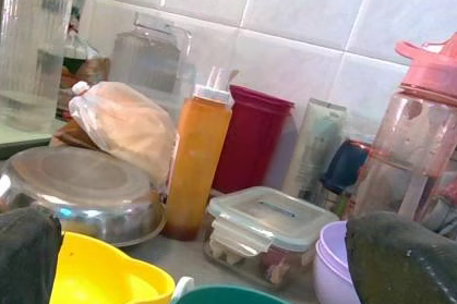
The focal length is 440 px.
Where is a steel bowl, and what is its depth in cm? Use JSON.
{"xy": [103, 198], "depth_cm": 40.3}
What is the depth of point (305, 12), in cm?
68.1
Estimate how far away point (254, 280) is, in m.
0.432
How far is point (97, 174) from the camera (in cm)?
44.4
